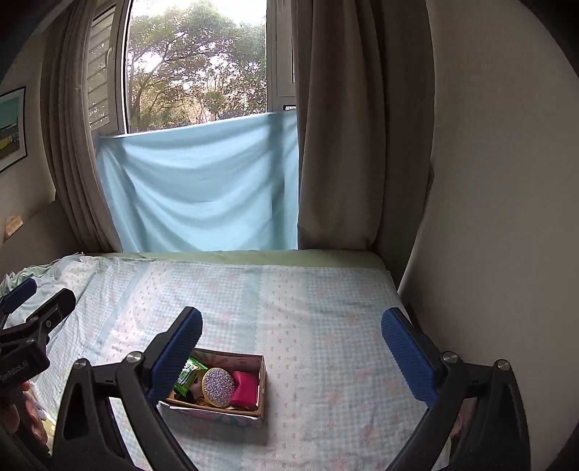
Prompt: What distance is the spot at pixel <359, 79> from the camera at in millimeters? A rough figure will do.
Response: 582

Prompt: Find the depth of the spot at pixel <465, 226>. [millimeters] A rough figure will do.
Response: 581

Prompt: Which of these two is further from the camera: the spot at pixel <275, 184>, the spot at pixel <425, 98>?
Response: spot at pixel <275, 184>

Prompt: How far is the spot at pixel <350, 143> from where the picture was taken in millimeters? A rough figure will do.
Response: 741

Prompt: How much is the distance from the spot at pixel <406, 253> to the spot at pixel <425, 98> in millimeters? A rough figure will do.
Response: 718

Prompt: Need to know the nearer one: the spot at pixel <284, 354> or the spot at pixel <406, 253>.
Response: spot at pixel <284, 354>

